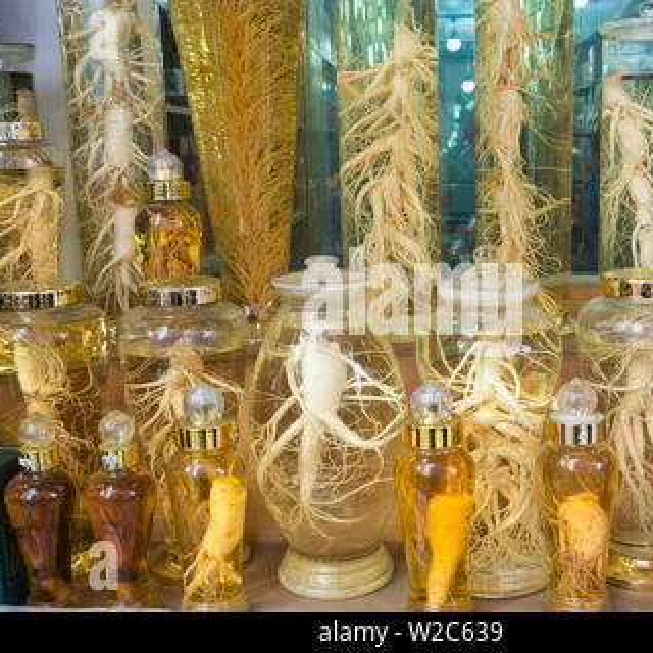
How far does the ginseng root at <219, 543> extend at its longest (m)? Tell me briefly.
Probably 0.14 m.
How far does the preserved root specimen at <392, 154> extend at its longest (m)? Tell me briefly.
Probably 0.34 m.
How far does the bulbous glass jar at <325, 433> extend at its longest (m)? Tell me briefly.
Probably 0.38 m.
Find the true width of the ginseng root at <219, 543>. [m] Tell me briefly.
0.04 m, roughly.
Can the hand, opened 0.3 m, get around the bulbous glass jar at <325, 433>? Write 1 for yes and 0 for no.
1
